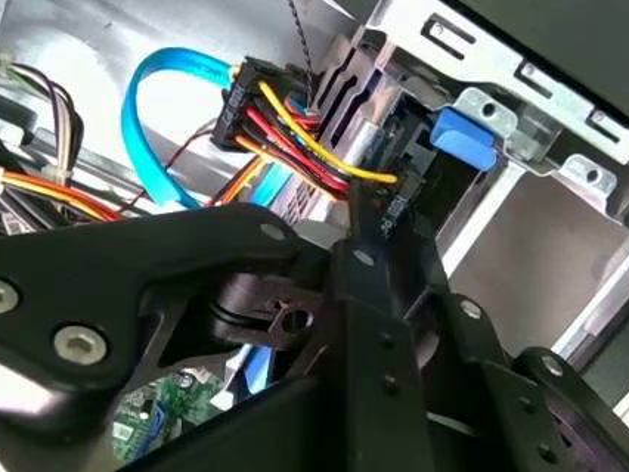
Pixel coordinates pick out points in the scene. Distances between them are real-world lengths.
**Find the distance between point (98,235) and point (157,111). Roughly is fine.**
approximately 220 mm

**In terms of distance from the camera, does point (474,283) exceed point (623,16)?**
yes

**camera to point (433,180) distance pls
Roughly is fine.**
approximately 158 mm

